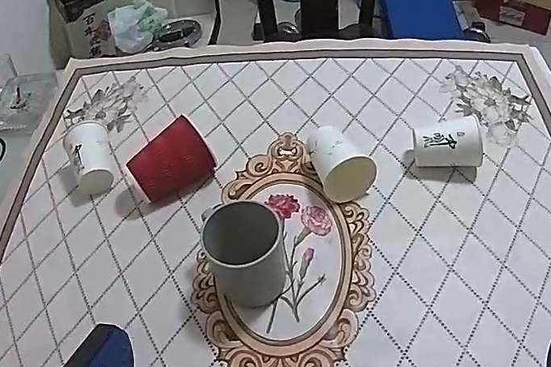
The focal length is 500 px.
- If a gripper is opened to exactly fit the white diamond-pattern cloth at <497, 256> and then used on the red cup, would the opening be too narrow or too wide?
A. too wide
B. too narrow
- A. too wide
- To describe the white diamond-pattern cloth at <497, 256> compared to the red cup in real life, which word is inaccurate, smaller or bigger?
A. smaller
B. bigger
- A. smaller
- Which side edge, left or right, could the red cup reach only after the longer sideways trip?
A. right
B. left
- A. right
